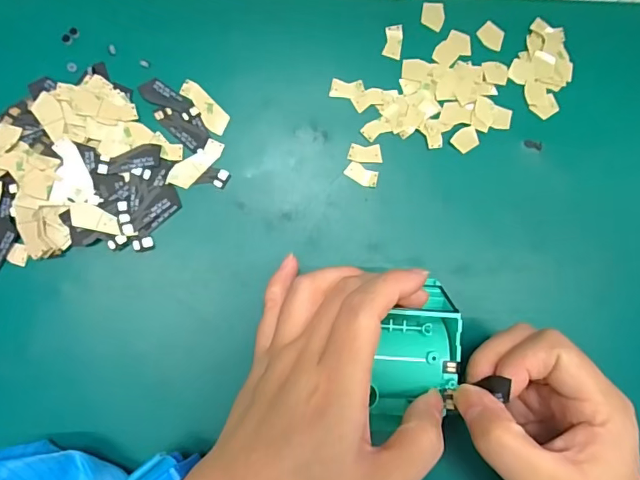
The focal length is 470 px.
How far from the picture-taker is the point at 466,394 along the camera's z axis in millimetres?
234

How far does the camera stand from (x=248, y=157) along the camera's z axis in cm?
28.5

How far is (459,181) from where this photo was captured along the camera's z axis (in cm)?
29.2

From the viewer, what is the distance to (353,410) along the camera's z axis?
0.668 feet

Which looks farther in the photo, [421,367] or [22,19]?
[22,19]

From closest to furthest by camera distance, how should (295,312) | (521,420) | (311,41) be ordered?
(295,312) → (521,420) → (311,41)

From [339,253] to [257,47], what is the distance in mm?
138

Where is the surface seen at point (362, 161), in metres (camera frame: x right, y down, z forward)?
(0.026, -0.048, 0.290)

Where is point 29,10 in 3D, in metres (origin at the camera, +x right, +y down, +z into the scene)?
(-0.175, -0.138, 0.285)

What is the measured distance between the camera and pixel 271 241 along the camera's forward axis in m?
0.280

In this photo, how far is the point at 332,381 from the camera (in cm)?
20.5

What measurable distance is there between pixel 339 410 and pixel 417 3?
24.9 centimetres

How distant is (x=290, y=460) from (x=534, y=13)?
0.987 ft

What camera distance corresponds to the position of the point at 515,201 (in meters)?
0.297

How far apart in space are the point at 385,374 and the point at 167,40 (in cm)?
23.5

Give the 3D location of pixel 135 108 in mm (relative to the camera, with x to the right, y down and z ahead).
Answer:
(-110, -78, 281)

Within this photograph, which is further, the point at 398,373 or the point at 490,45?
the point at 490,45

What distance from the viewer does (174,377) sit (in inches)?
10.86

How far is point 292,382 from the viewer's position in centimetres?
21.4

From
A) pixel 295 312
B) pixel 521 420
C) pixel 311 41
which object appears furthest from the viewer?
pixel 311 41

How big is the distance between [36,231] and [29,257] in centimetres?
1.6

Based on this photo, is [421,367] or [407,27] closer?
[421,367]

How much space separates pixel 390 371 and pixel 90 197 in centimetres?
19.4
